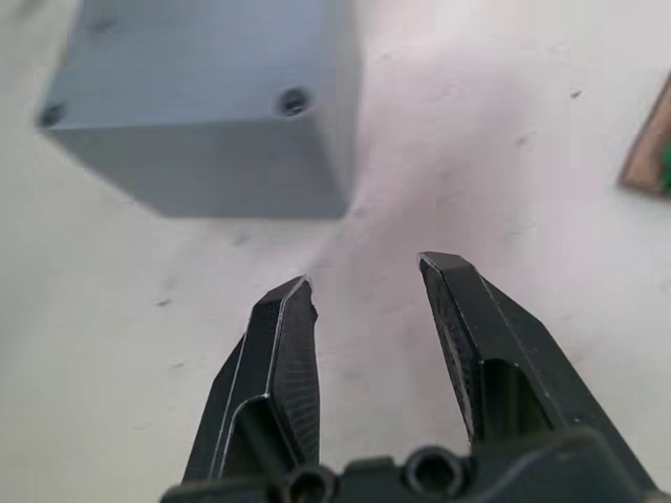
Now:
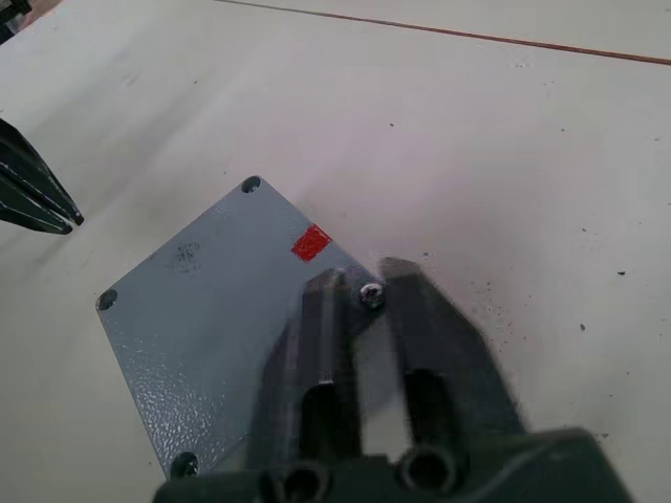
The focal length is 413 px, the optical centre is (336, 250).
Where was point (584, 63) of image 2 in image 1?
out of view
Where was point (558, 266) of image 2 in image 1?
[561, 78]
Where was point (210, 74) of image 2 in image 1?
out of view
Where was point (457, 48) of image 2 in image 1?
out of view
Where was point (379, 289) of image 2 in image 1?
on the gripper
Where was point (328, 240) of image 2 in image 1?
moved
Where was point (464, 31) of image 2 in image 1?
out of view
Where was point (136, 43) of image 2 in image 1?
out of view
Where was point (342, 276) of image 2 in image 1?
on the gripper
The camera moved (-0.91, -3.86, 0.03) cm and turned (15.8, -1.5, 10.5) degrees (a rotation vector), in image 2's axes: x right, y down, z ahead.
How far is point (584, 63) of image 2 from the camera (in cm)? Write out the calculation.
In image 1: out of view, so can't triangulate
Depth ≈ 21.8 cm
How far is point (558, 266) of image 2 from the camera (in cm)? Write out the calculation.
In image 1: (561, 78)
Lens distortion: small
Corrected for the turn = (561, 78) rotated by (-15.8, 1.5, -10.5) degrees = (533, 163)
Shift in y = 163 - 266 = -103 px
Pixels from centre = 163 - 250 = -87 px
Depth = (focal length × move down - pixels from centre × move ahead) / shift = (413 × (-3.86) - (-87) × 0.03) / (-103) = (-1594.18 - (-2.61)) / (-103) = -1591.57 / (-103) = 15.5 cm
